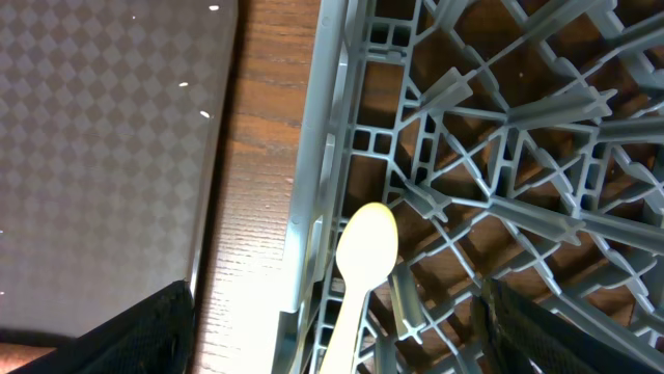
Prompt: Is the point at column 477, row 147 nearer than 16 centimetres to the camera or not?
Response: No.

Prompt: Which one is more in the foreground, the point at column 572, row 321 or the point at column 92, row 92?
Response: The point at column 572, row 321.

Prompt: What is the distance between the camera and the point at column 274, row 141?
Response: ~23.7 centimetres.

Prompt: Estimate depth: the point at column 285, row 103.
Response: ~23.4 centimetres.

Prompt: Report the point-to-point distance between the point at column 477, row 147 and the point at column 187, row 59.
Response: ~20.3 centimetres.

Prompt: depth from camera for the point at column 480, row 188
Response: ~20.9 centimetres.

